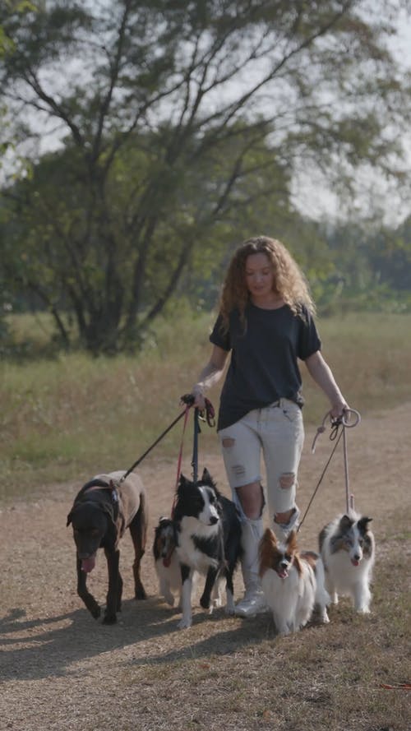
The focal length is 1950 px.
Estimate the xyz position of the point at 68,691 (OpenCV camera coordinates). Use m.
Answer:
(-0.65, 1.55, 9.30)

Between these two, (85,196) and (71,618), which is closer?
(71,618)

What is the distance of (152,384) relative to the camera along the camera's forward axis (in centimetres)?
3078

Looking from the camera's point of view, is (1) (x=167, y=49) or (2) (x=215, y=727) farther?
(1) (x=167, y=49)

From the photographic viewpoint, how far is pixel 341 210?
41531 millimetres

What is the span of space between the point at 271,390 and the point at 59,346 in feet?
103

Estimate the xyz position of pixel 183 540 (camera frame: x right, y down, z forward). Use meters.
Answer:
(-0.13, 1.01, 11.27)

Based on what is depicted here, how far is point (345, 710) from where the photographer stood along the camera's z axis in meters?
8.22

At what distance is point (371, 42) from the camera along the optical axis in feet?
128

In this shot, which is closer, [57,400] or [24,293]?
[57,400]

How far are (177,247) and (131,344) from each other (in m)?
2.78

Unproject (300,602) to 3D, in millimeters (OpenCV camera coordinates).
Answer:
(517, 1290, 10633)

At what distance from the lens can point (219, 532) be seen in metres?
11.2

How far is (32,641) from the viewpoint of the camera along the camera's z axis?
11.1m

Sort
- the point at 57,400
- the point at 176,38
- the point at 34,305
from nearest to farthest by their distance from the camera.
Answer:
1. the point at 57,400
2. the point at 176,38
3. the point at 34,305

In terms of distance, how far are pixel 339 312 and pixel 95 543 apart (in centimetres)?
5986

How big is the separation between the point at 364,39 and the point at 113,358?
8.09 metres

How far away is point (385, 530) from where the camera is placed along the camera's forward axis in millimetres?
15992

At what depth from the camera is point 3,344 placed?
38.6m

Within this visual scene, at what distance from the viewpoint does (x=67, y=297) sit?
43594 mm

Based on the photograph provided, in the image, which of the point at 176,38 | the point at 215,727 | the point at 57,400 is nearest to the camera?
the point at 215,727

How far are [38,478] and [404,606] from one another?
1007cm

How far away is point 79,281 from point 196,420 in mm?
30769
